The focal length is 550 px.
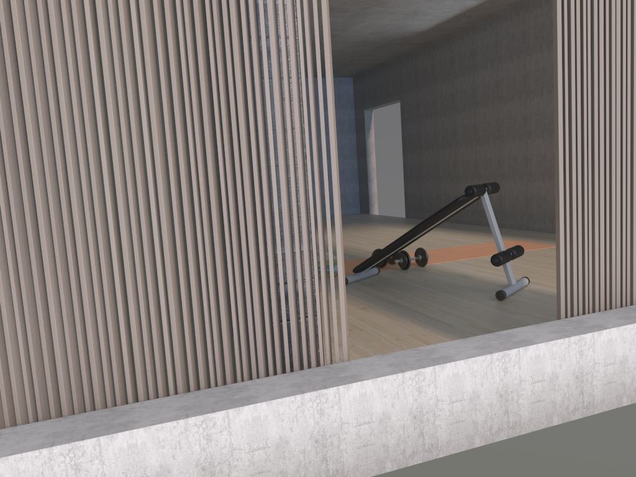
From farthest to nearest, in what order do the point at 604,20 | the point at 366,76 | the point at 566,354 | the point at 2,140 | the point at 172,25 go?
the point at 366,76, the point at 604,20, the point at 566,354, the point at 172,25, the point at 2,140

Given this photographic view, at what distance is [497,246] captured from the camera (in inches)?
147

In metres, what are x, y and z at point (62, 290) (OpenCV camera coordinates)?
(-0.71, 0.15, 1.54)

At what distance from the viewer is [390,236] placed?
7.27m

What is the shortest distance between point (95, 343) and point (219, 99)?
31.8 inches

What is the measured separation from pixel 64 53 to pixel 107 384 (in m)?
0.94

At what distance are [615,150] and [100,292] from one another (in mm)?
2010

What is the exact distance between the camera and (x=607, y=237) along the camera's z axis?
225 cm

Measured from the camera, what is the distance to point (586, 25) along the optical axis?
211 centimetres

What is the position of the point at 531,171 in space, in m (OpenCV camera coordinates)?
(2.62, -0.83, 6.75)

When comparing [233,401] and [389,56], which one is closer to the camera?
[233,401]

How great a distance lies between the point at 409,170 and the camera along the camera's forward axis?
9.48m

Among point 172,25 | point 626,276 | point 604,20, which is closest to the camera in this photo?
point 172,25

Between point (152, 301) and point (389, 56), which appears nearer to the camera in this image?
point (152, 301)

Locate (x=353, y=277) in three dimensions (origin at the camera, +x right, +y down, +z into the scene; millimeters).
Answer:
(279, 309, 4382)

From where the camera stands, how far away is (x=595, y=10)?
2.12 meters

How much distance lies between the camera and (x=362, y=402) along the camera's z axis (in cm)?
167

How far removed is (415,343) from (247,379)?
1275 millimetres

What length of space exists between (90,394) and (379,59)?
8.90 m

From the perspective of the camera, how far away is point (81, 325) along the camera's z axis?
5.14ft

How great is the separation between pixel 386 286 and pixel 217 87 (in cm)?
282

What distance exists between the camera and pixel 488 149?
7.47 metres

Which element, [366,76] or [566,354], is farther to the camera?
[366,76]
